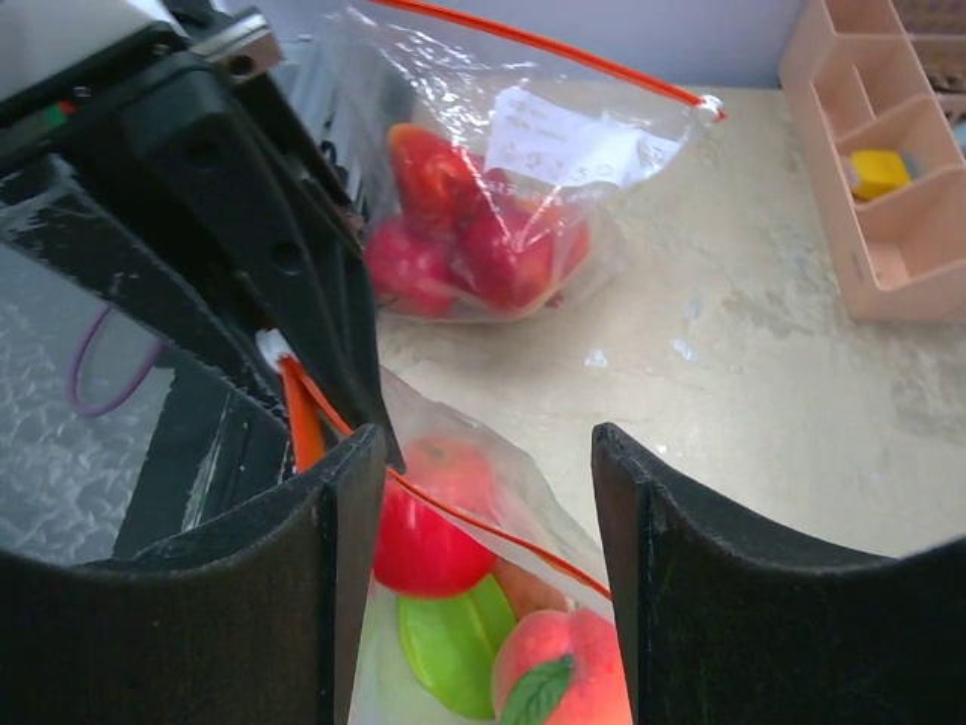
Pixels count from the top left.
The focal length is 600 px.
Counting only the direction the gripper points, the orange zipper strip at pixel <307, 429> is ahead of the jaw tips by 0.011 metres.
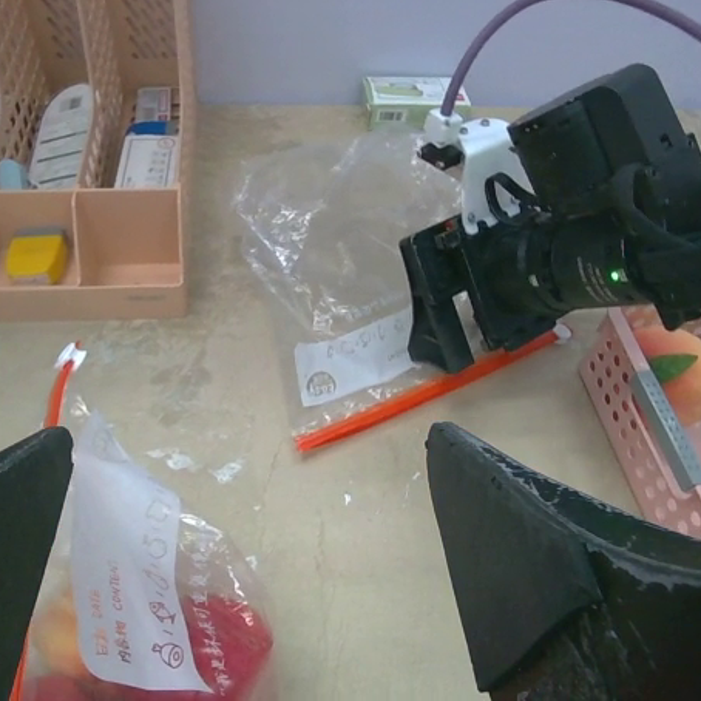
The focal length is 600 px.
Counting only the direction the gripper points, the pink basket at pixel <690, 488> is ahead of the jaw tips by 0.089 metres.
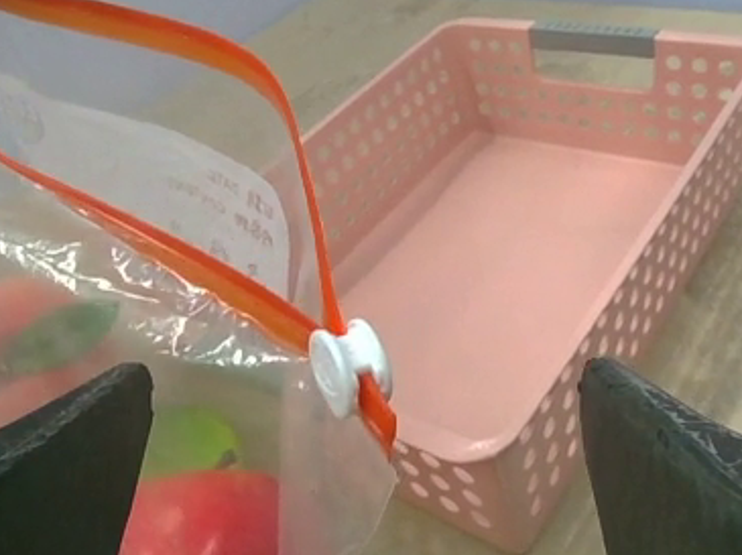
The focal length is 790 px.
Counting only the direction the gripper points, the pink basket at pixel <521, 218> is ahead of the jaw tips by 0.249 metres.
